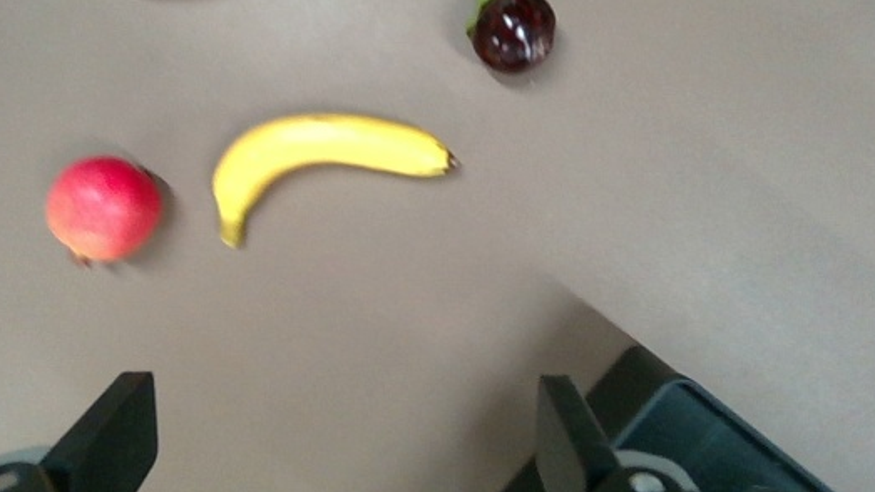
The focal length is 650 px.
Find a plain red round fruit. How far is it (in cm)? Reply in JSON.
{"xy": [104, 208], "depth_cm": 47.1}
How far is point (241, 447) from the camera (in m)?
0.53
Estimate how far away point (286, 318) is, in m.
0.52
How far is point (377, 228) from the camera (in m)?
0.51
